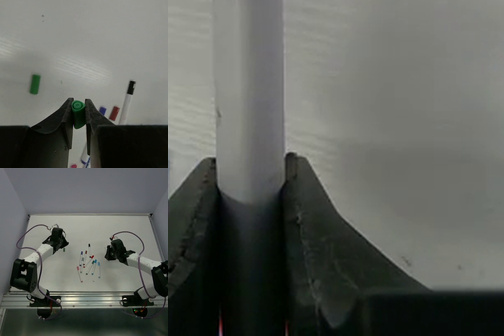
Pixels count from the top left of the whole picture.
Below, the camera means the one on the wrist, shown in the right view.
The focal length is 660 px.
Question: Compare the surface at (451, 262) with the uncapped green pen near (248, 18): which one is closer to the camera?
Answer: the uncapped green pen near (248, 18)

Question: How far off is the uncapped green pen near (248, 18) from the surface at (258, 45), in cm?
Answer: 0.5 cm

Question: Say the depth of the surface at (398, 144). (Unit: cm)
Answer: 18.3 cm

Question: At what distance from the camera does the surface at (321, 219) appear, in cm?
Answer: 10.6 cm

Question: Is the surface at (336, 4) more remote from the camera than the surface at (349, 280)? Return a boolean.
Answer: true

Question: Depth reading at the surface at (258, 45), in cm?
Answer: 10.6 cm

Question: How far does the camera sit from the surface at (274, 328), in cm?
Answer: 12.0 cm

